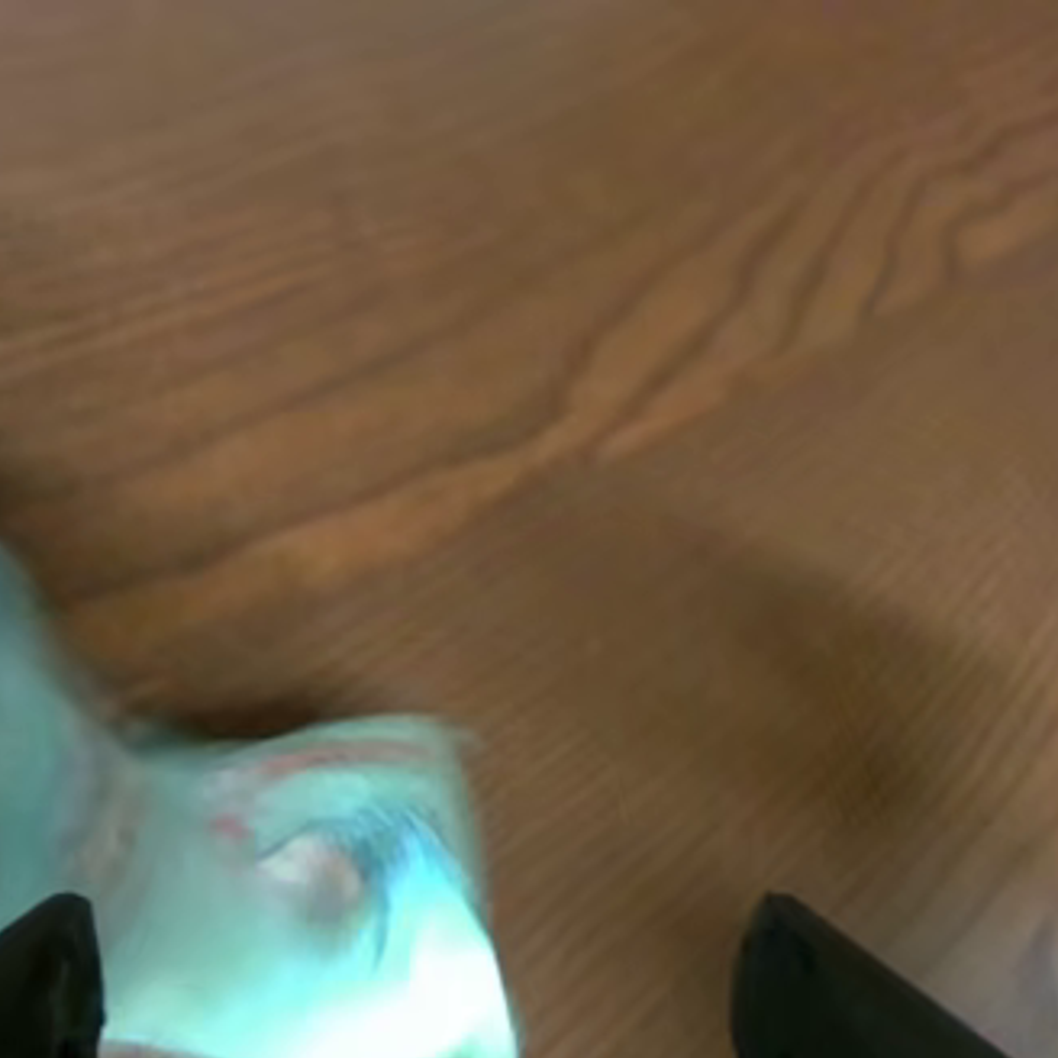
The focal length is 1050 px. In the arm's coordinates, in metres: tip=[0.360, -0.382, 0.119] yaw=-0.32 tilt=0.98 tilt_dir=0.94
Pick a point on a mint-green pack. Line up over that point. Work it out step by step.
Mint-green pack: pixel (262, 856)
Going straight down, the gripper lands at: (145, 1016)
Error right in the image ≈ 0.020 m
Error up in the image ≈ 0.030 m
Image right, in the arm's axes = (cos(yaw), sin(yaw)) = (cos(-0.32), sin(-0.32)) = (0.949, -0.315)
Image up, in the arm's axes = (-sin(yaw), cos(yaw)) = (0.315, 0.949)
Move = error right × image right + error up × image up = 0.020 × (0.949, -0.315) + 0.030 × (0.315, 0.949) = (0.028, 0.022) m
Goal = tip + move = (0.360, -0.382) + (0.028, 0.022) = (0.388, -0.360) m
Length of the move = √(0.028² + 0.022²) = 0.036 m
Lined up before the move (within 0.02 m)? 0.036 ≥ 0.02, so no
